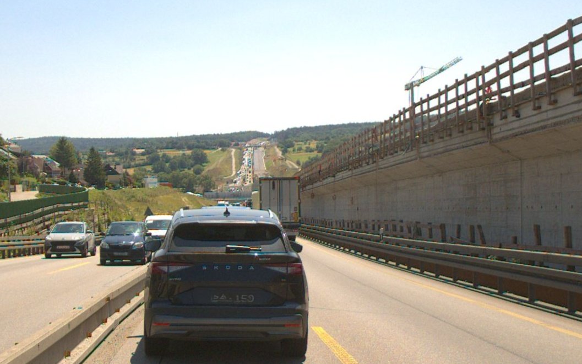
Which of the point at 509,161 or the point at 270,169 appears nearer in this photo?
the point at 509,161

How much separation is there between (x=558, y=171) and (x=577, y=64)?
489 centimetres

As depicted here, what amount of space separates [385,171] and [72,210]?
23.0m

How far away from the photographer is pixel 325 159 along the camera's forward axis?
73447 mm

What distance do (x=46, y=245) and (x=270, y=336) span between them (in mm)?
39439

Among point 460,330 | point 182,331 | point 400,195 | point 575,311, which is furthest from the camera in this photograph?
point 400,195

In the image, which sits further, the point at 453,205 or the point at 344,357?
the point at 453,205

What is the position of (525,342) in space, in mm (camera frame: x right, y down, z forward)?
(2933, 1922, 11323)

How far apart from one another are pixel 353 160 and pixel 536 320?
43.3 m

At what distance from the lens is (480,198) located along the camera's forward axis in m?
33.3

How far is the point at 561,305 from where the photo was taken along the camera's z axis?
696 inches

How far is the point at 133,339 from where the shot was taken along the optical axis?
11.2 metres

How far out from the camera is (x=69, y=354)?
8385 mm

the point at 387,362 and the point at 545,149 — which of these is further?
the point at 545,149

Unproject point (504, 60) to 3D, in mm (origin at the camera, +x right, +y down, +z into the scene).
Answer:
(6249, -3378, 26843)

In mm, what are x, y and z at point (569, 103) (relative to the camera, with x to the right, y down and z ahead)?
(6853, -1841, 22606)

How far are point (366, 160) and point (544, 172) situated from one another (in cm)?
2515

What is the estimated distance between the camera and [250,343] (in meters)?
9.08

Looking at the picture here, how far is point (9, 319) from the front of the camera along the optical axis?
13.5 m

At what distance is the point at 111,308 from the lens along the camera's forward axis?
39.4ft

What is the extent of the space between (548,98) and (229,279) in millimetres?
16529

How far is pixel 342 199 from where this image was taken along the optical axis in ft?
237

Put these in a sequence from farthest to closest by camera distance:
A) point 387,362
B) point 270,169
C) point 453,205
point 270,169
point 453,205
point 387,362
